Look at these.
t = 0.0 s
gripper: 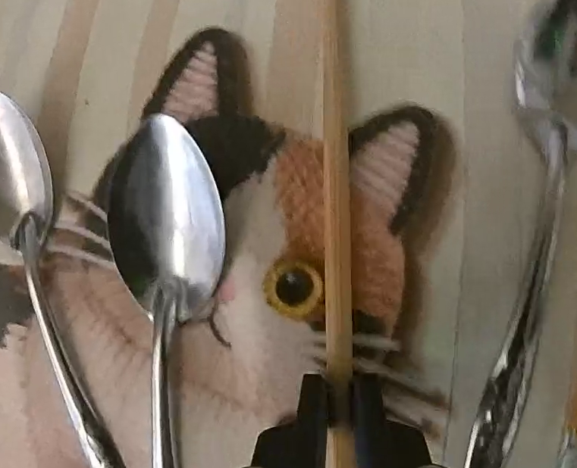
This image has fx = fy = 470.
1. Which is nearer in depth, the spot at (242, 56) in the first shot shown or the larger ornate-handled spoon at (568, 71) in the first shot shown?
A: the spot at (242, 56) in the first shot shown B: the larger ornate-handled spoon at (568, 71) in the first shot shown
B
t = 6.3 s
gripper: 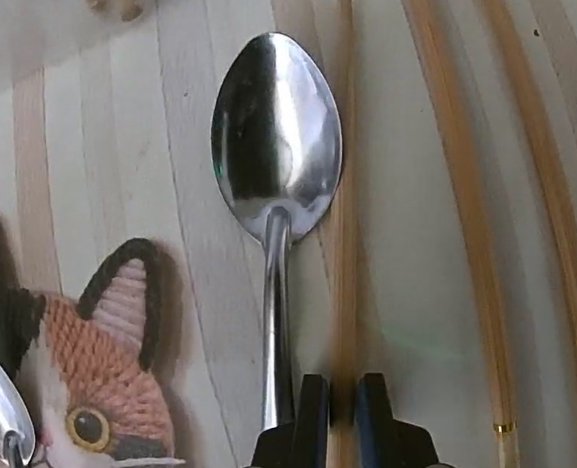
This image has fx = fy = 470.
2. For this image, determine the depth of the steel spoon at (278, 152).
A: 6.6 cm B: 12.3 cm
B
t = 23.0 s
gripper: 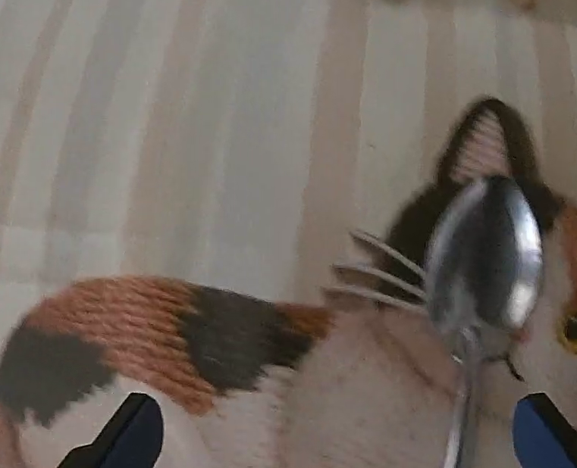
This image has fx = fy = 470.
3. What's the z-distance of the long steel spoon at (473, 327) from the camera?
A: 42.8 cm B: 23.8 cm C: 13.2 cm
C
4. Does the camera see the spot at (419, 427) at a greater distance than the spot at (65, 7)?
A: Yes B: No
B
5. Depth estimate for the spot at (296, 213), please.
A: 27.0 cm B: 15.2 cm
B
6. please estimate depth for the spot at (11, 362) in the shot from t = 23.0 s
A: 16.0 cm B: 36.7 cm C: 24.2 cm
A
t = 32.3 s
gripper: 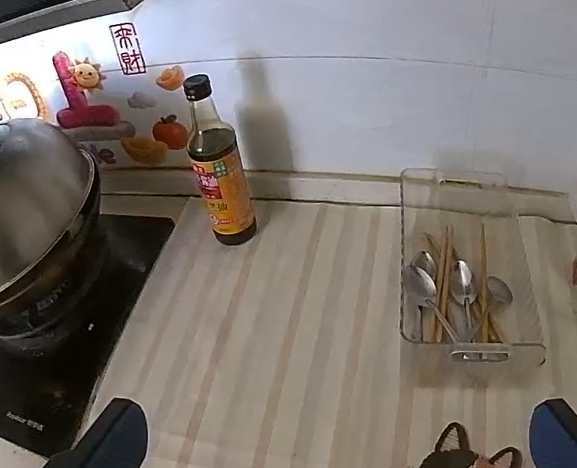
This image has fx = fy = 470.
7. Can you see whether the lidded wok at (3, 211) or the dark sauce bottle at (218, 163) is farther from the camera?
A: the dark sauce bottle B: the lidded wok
A
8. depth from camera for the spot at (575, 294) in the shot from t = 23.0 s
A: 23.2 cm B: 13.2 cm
B
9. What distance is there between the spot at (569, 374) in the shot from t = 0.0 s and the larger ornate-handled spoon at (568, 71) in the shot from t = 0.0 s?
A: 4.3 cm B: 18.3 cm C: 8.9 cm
C
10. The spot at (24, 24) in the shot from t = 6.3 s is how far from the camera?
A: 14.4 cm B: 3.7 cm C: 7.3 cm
A
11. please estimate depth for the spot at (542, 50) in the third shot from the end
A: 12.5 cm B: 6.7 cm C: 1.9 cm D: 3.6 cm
A
